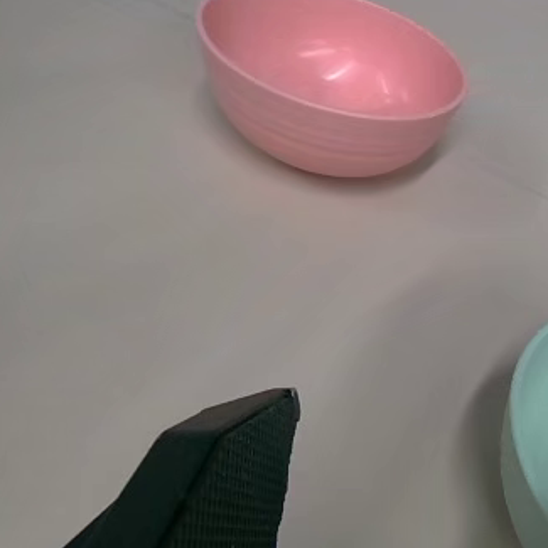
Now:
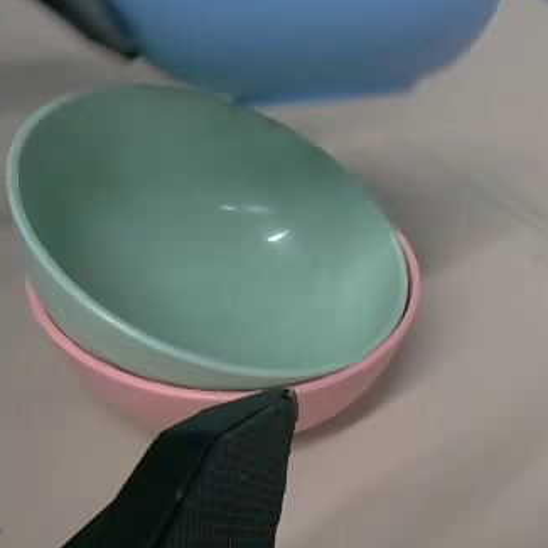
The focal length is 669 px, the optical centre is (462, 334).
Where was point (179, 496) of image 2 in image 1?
on the gripper
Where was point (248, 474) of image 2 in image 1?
on the gripper
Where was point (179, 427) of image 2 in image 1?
on the gripper
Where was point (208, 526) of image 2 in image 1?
on the gripper
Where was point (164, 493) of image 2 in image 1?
on the gripper
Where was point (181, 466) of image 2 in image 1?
on the gripper
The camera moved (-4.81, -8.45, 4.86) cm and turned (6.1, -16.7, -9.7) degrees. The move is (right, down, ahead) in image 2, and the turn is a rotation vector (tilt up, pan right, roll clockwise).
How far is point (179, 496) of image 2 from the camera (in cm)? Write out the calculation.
In image 1: it moves with the camera, so can't triangulate
Depth by eye ≈ 6.6 cm
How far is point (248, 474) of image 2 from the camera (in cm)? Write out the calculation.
In image 1: it moves with the camera, so can't triangulate
Depth by eye ≈ 8.2 cm
